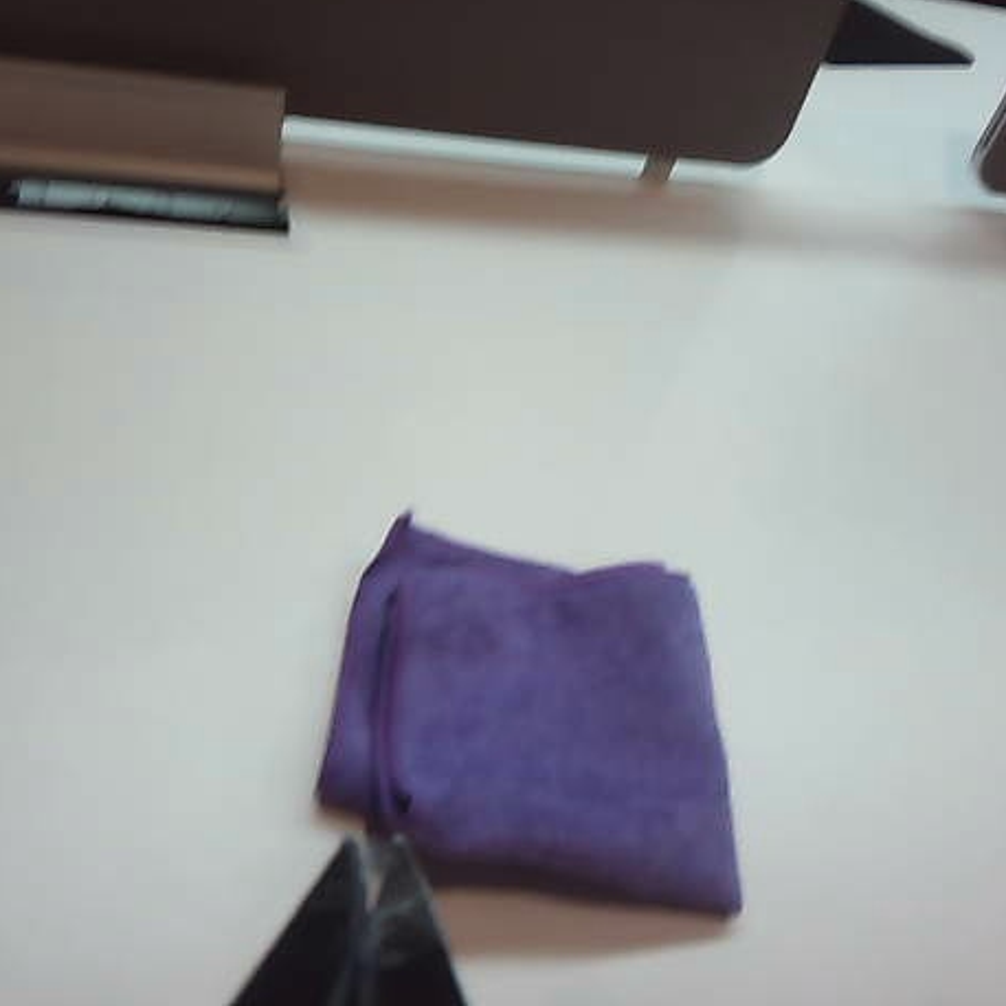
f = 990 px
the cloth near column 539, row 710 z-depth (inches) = 15.9
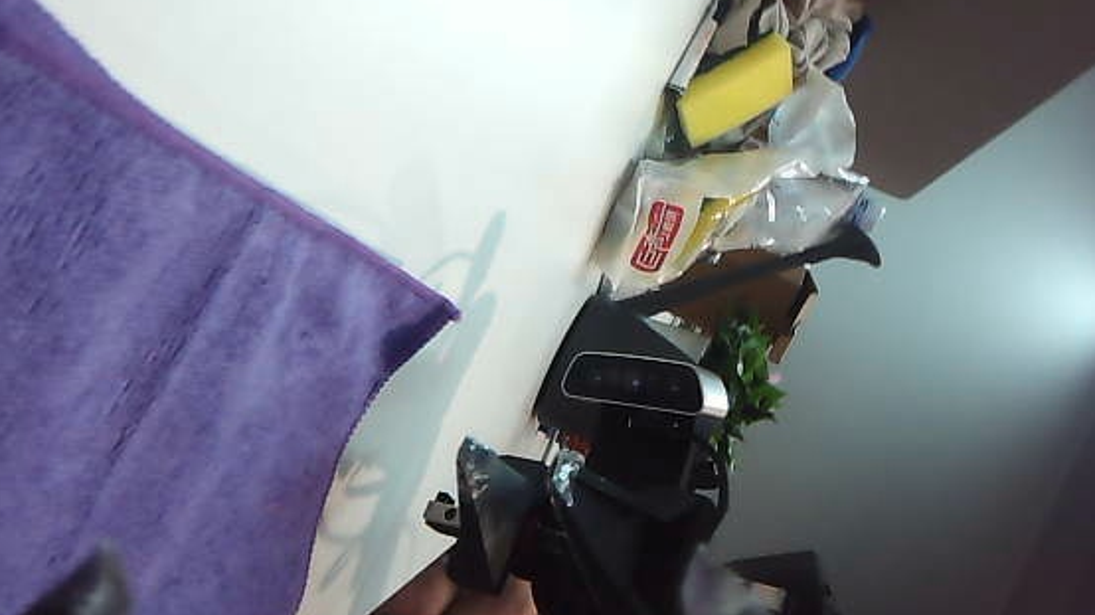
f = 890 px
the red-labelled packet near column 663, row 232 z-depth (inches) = 30.7
